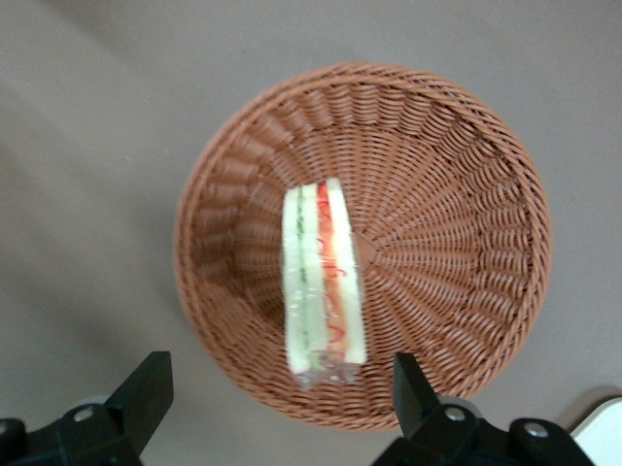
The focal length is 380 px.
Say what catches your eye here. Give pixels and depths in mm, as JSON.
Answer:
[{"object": "reddish-brown wicker basket", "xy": [458, 195], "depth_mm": 324}, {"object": "sandwich", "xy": [324, 282], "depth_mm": 255}]

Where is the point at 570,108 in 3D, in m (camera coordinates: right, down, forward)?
(0.222, -0.113, 0.325)

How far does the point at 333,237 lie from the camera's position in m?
0.271

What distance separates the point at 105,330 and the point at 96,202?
12.5 cm

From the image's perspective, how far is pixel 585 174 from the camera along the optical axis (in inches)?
13.10

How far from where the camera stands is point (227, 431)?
0.378m

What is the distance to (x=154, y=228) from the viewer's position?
1.145 ft

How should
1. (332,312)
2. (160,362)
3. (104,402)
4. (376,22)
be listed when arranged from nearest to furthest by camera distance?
(104,402)
(160,362)
(332,312)
(376,22)

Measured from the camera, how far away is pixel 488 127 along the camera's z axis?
27.6cm

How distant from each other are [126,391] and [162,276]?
9.97 inches

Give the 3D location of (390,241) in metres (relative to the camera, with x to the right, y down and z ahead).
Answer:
(0.067, 0.003, 0.333)

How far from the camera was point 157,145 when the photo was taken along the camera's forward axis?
0.338 m

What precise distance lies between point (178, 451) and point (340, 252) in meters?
0.286

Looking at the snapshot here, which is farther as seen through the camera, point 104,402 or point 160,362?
point 160,362

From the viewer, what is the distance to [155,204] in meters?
0.346

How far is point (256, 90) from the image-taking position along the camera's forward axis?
1.078 feet

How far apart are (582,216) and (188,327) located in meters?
0.380

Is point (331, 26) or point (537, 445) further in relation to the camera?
point (331, 26)
